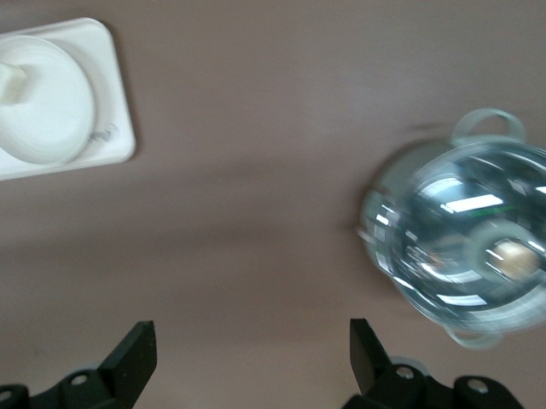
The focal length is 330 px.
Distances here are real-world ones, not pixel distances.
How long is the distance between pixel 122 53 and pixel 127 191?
0.724 ft

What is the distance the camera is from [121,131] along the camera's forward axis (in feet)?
1.770

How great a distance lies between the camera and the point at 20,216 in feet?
1.944

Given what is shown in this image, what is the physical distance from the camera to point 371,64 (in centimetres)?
48.0

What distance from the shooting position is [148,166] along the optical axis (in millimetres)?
550

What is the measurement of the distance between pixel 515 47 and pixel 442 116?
12.8cm

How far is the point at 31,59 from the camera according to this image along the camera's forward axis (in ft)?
1.727

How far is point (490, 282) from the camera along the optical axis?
41.6cm

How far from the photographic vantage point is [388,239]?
1.362 ft

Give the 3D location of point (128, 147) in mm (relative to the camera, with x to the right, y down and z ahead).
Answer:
(-242, -96, 543)

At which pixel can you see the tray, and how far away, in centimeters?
(112, 110), 53.3 centimeters

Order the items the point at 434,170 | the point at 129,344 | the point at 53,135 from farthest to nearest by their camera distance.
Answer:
the point at 53,135 → the point at 434,170 → the point at 129,344

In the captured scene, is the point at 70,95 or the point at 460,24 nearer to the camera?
the point at 460,24

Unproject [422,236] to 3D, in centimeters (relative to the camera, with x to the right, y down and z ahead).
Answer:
(18.8, 3.9, 41.9)

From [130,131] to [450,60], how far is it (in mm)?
500

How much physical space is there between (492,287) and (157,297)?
0.529 meters

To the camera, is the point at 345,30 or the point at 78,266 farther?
the point at 78,266

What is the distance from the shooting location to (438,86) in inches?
18.78
